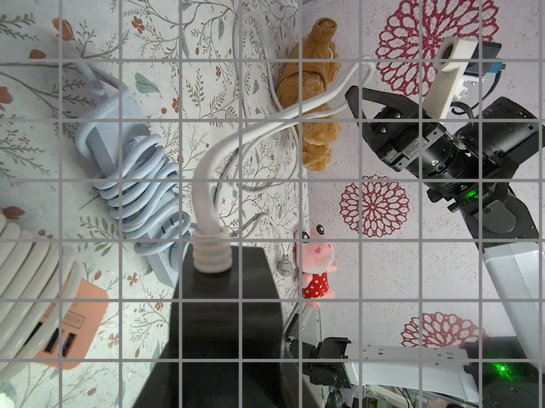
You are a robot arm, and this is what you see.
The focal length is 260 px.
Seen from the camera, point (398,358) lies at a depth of 501 millimeters.
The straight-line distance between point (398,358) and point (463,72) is 438 millimeters.
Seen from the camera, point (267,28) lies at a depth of 456 millimeters.
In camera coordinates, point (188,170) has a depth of 289 millimeters.
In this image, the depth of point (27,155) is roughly 150 millimeters.
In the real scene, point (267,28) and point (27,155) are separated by 427 millimeters, point to point.
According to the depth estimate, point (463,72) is 353 millimeters from the camera.
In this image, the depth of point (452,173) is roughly 367 millimeters.
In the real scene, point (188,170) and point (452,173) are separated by 332 millimeters, point to point.
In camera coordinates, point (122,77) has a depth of 212 millimeters.
